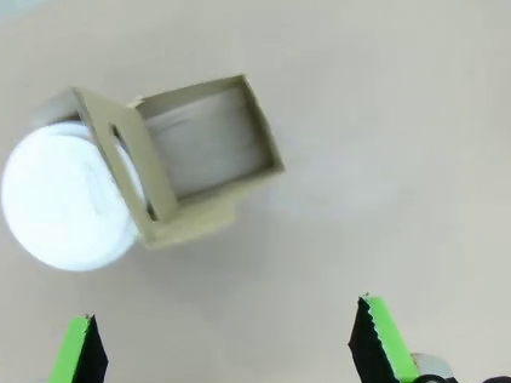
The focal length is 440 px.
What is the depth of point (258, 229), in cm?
42.3
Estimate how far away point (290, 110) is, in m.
0.410
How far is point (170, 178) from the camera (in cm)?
42.4
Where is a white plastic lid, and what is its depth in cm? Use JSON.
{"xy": [64, 209], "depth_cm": 24.6}
